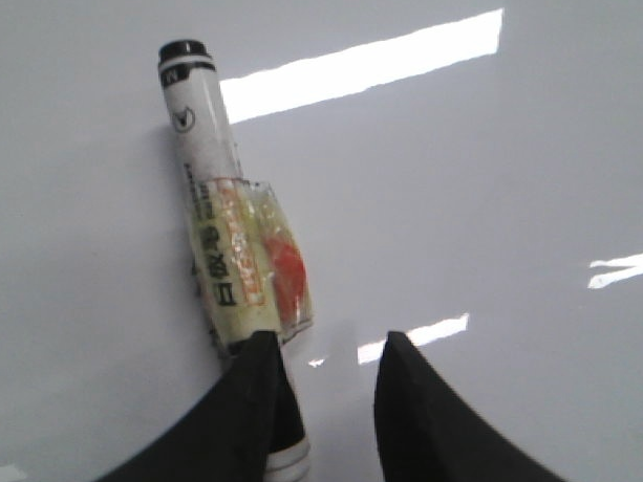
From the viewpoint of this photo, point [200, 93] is 13 centimetres away.
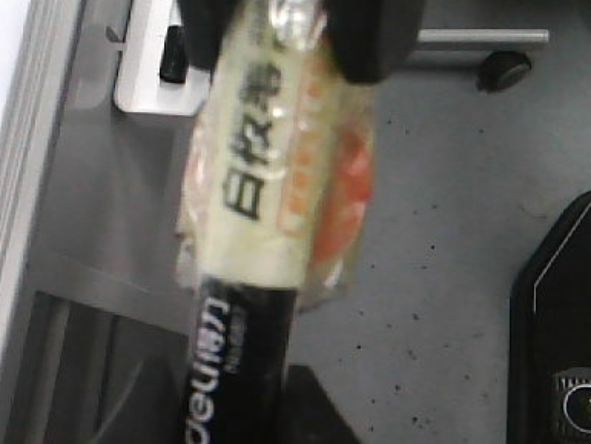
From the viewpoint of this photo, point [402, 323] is 103 centimetres away.
